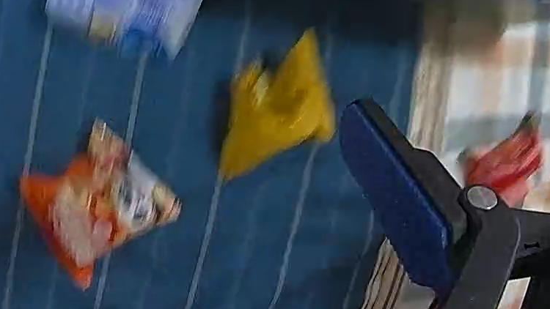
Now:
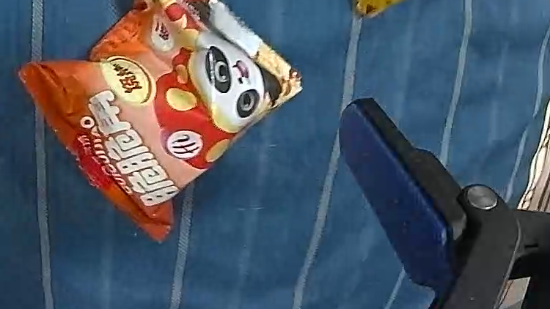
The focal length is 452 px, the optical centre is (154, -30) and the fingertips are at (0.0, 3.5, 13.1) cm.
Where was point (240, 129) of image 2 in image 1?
[134, 228]
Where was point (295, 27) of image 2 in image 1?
[180, 176]
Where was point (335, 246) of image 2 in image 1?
out of view
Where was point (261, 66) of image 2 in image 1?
[154, 194]
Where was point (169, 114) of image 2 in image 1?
[96, 213]
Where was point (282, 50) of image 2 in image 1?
[171, 188]
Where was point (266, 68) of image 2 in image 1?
[157, 196]
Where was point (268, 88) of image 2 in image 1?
[155, 207]
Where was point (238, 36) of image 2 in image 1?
[143, 176]
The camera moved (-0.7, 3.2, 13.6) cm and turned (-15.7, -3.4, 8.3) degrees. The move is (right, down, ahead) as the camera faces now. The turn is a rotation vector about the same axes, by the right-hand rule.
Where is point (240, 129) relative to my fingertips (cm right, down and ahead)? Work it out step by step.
Match in image 1: (134, 228)
Lens distortion: large, but it mostly cancels out here
With the camera's turn undone = (134, 228) rotated by (15.7, 3.4, -8.3) degrees = (187, 82)
Parallax in x = 187 - 240 = -53 px
Pixels from centre = 187 - 154 = 33 px
Depth = (focal length * move right - pixels from centre * move ahead) / parallax = (452 * (-0.7) - 33 * 13.6) / (-53) = (-316.4 - 448.8) / (-53) = -765.2 / (-53) = 14.4 cm
Right of the camera ~ 2.9 cm
Down from the camera ~ 5.4 cm
Offset = (right, down, depth) - fingertips = (2.9, 5.4, 14.4) - (0.0, 3.5, 13.1) = (2.9, 1.9, 1.3) cm
Would closing now pinch that exact spot? no
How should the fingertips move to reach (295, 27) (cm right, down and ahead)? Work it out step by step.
Match in image 1: (180, 176)
Lens distortion: large, but it mostly cancels out here
With the camera's turn undone = (180, 176) rotated by (15.7, 3.4, -8.3) degrees = (223, 34)
Parallax in x = 223 - 295 = -72 px
Pixels from centre = 223 - 154 = 69 px
Depth = (focal length * move right - pixels from centre * move ahead) / parallax = (452 * (-0.7) - 69 * 13.6) / (-72) = (-316.4 - 938.4) / (-72) = -1254.8 / (-72) = 17.4 cm
Right of the camera ~ 5.7 cm
Down from the camera ~ 2.3 cm
Offset = (right, down, depth) - fingertips = (5.7, 2.3, 17.4) - (0.0, 3.5, 13.1) = (5.7, -1.2, 4.3) cm
Would closing now pinch that exact spot? no
